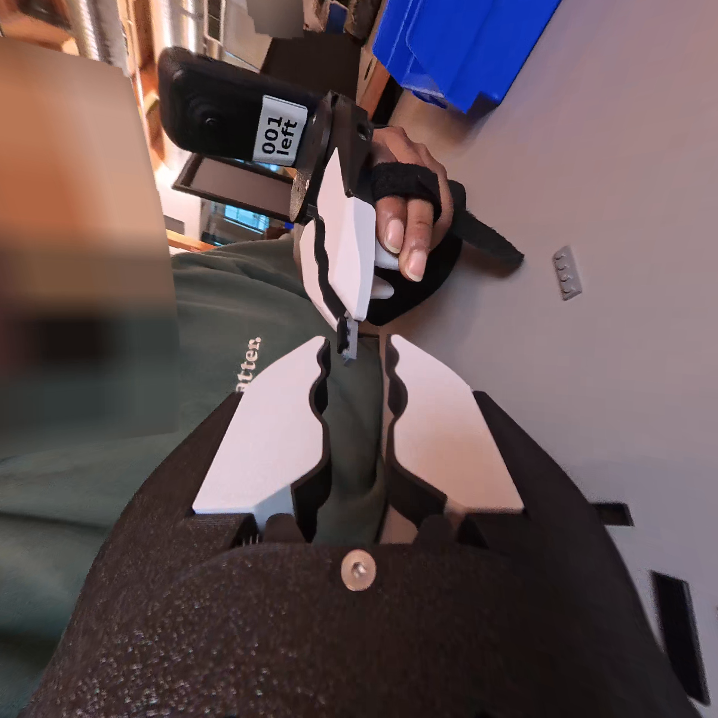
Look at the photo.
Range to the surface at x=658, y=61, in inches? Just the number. 6.1
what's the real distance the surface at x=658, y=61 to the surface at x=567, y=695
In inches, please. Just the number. 10.3
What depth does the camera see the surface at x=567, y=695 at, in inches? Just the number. 1.5
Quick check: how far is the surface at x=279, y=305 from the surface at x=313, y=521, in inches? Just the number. 9.1
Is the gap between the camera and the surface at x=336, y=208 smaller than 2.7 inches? nope
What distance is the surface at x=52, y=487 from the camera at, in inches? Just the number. 8.7
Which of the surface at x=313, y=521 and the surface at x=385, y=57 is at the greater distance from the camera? surface at x=385, y=57
